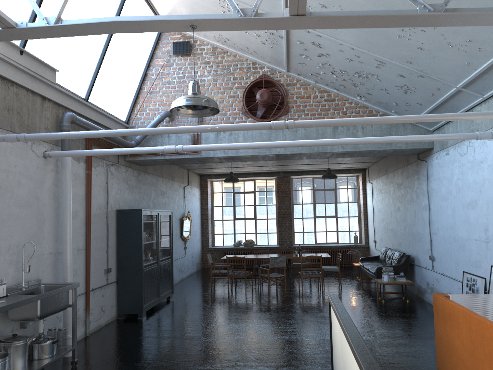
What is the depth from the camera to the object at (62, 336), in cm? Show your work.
Edge pixels: (62, 327), (62, 347)
True size parallel to the image plane ≈ 28.8 cm
Size in pixels = 347 - 327 = 20 px
Focal length ≈ 430 px
Depth = focal length · true size / size in pixels = 430 · 28.8 / 20 = 619.2 cm
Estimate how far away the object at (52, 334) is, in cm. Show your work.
Edge pixels: (54, 327), (54, 338)
True size parallel to the image plane ≈ 16.6 cm
Size in pixels = 338 - 327 = 11 px
Depth = focal length · true size / size in pixels = 430 · 16.6 / 11 = 648.9 cm
